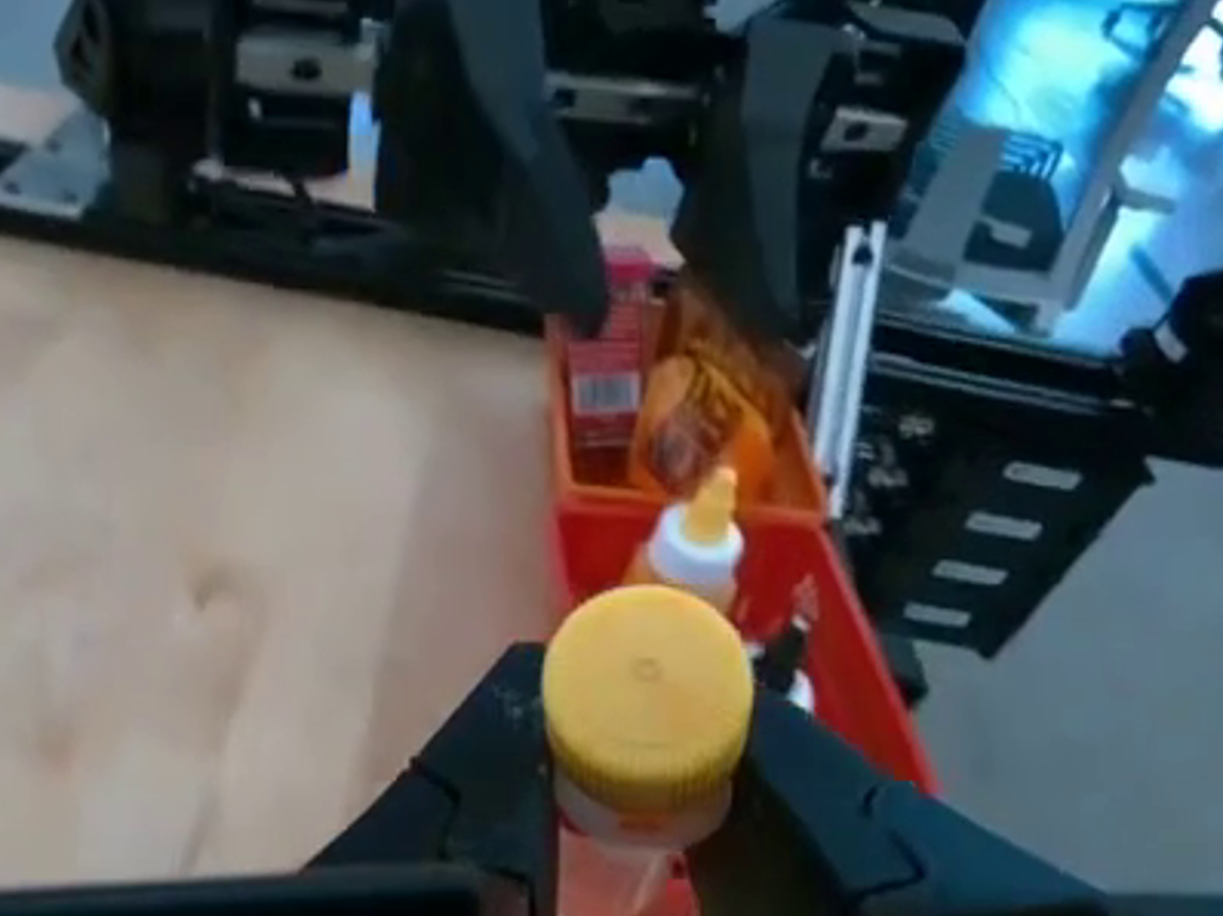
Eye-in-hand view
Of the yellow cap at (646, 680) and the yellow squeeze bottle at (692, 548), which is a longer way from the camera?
The yellow squeeze bottle is further away.

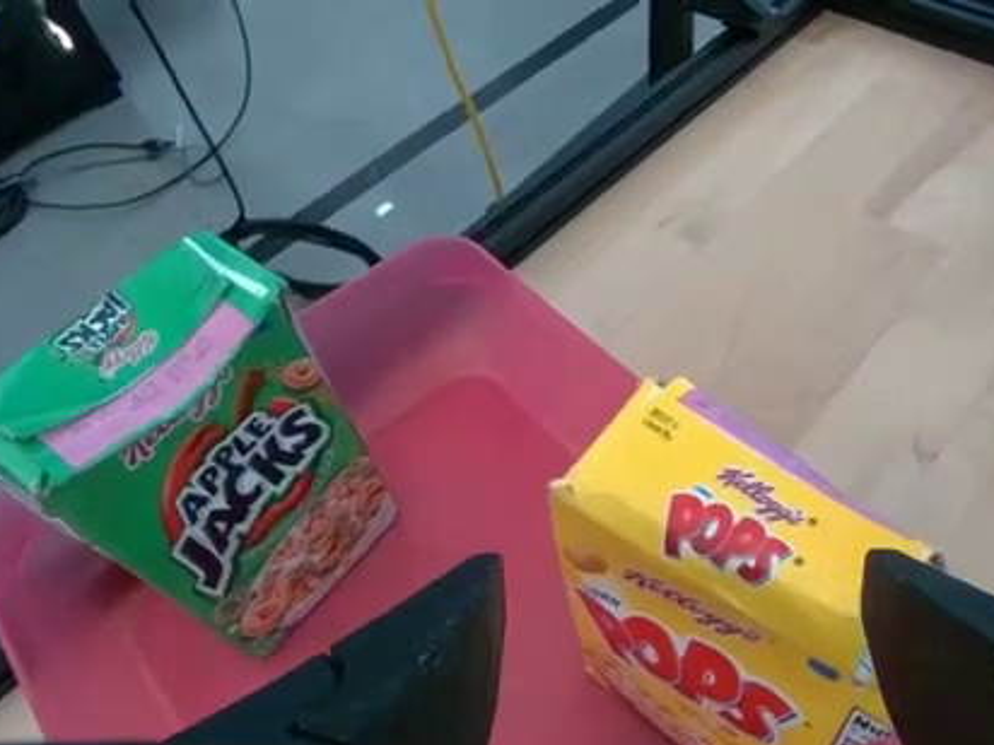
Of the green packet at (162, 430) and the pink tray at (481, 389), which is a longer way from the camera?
The pink tray is further away.

